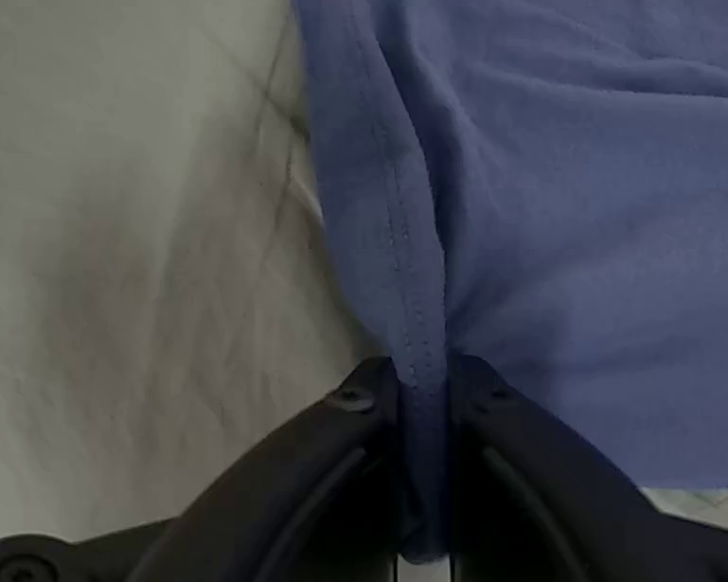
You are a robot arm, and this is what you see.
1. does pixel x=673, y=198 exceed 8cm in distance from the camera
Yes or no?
yes
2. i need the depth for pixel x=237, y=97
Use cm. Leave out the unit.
16.1
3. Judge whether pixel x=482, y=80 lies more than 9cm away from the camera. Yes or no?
yes
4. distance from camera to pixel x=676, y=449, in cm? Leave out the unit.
16.2
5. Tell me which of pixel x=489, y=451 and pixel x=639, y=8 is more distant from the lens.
pixel x=639, y=8
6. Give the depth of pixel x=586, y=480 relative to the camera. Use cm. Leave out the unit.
7.5
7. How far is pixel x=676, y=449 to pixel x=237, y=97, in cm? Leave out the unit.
18.7
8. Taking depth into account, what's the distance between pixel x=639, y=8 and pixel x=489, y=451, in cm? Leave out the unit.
18.2
